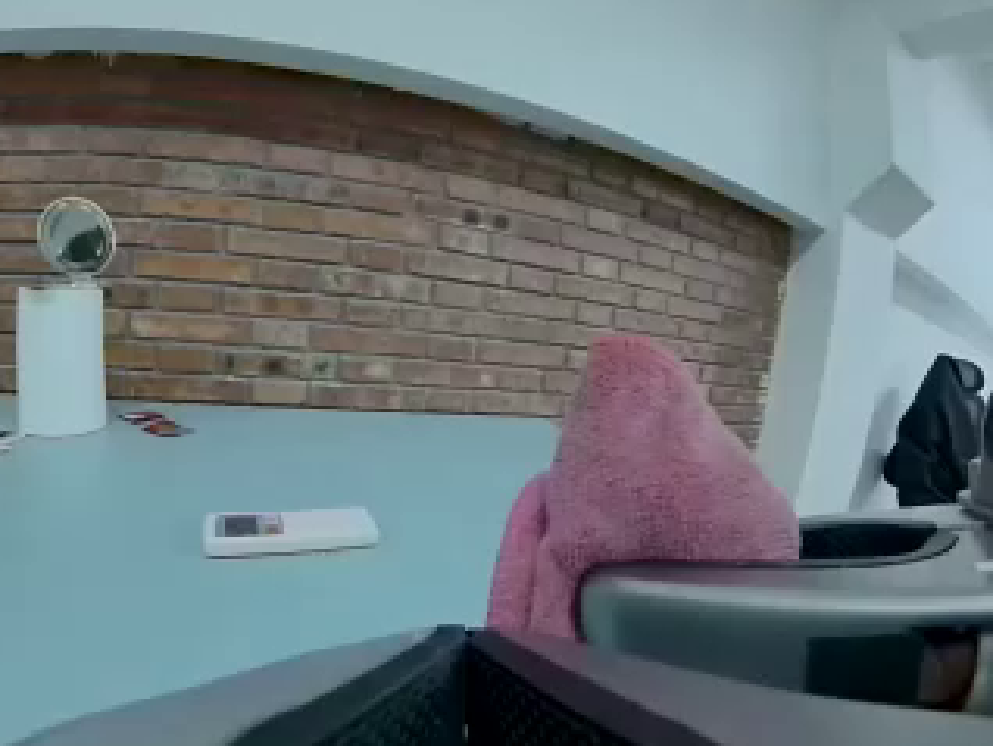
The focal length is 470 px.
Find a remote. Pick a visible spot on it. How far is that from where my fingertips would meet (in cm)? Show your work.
Where the fingertips would meet: at (493, 616), depth: about 11.0 cm
Remote: at (348, 525), depth: about 42.9 cm
Ahead = object depth - fingertip depth = 42.9 - 11.0 = 31.9 cm
Right of the fingertips: about -11.4 cm
Down from the fingertips: about 6.5 cm
Distance = sqrt(ahead^2 + right^2 + down^2) = sqrt(31.9^2 + (-11.4)^2 + 6.5^2) = 34.5 cm
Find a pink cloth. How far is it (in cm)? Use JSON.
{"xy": [647, 482], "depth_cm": 11.0}
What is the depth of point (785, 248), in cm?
132.9
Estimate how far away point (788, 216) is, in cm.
117.6
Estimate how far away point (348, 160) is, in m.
0.852
